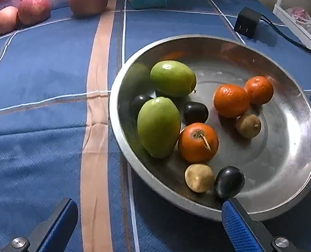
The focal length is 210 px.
how much behind the steel bowl @ column 292, row 130 is the black charger @ column 247, row 21
Answer in cm. Number only.
Answer: 9.5
Determine whether pixel column 305, row 144 is positioned at a distance of less than 30 cm from the camera. Reply YES or NO.
Answer: YES
depth from camera for pixel column 120, row 210
Answer in cm. Number only.
Answer: 16.0
which one is more distant pixel column 239, row 34 or pixel column 277, row 66
Answer: pixel column 239, row 34
Give the depth of pixel column 83, row 193 relative to the camera. Answer in cm. Number only.
Answer: 16.7
